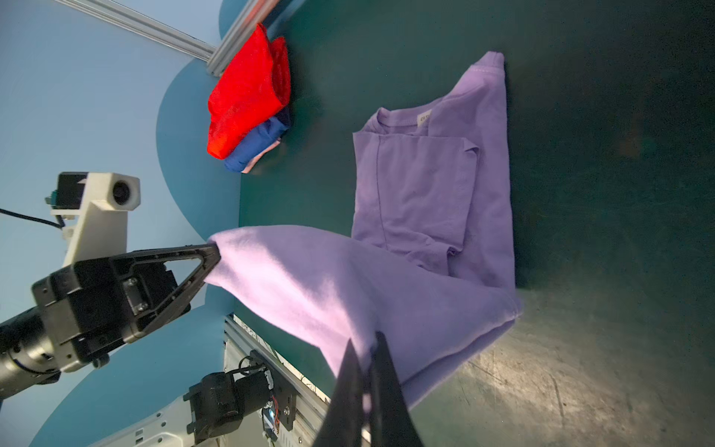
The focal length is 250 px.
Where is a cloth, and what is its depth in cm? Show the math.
Location: (251, 92)
Edge pixels: (208, 152), (285, 46)
Size in pixels = sqrt((285 - 208)^2 + (152 - 46)^2) = 131 px
Physical size: about 28.2 cm
Depth = focal length * physical size / size in pixels = 250 * 28.2 / 131 = 53.8 cm
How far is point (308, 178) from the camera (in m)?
0.474
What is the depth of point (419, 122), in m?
0.301
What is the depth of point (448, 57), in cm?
28.7
